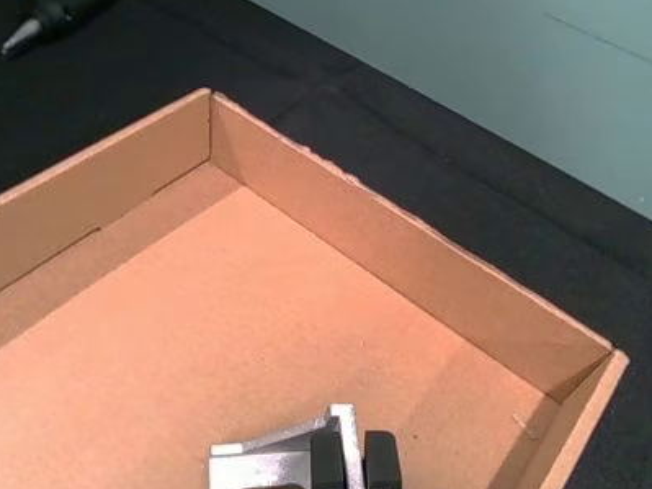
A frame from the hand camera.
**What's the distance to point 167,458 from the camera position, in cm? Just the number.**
21.0

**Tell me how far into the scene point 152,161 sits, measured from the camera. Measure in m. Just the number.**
0.275

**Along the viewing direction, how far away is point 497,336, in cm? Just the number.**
25.2

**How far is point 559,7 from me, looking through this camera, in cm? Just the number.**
57.1

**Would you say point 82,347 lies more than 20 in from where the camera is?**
no

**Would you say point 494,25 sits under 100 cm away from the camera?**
yes

